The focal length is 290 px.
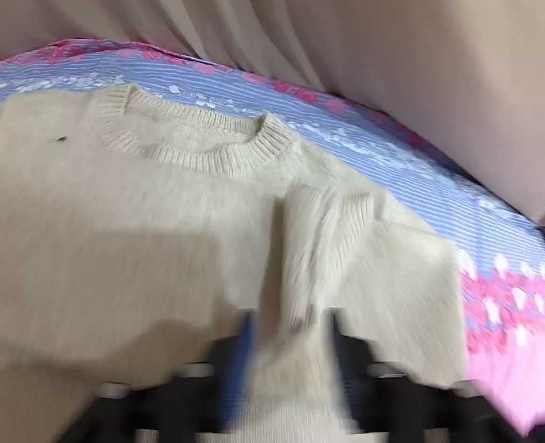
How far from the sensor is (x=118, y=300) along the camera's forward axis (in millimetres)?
145

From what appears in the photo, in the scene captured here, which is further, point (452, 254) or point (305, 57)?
point (305, 57)

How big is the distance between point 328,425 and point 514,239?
0.46 meters

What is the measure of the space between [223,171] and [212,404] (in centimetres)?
17.6

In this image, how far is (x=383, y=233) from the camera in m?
0.24

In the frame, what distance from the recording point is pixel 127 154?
0.20 metres

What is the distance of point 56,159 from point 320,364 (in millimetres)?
245

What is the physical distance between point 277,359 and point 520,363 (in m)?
0.34

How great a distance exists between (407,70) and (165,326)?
33.2 centimetres

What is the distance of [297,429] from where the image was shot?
0.449ft

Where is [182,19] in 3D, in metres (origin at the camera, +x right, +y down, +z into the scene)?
(-0.117, -0.257, 0.283)

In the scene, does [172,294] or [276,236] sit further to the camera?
[276,236]

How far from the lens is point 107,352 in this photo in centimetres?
12.7

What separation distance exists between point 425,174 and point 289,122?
0.21 m

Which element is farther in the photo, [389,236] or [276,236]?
[389,236]

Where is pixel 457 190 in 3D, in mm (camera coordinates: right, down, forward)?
(273, -52, 361)

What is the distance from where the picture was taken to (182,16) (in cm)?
27.9

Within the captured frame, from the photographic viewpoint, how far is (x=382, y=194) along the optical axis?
26.1 centimetres

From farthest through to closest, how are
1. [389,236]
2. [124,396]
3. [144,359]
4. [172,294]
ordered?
[389,236] → [172,294] → [144,359] → [124,396]

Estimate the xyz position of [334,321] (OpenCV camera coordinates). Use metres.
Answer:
(0.025, 0.041, 0.111)

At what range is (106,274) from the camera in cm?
15.0

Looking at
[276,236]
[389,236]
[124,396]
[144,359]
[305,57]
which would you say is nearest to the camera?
[124,396]

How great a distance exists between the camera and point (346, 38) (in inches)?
10.37
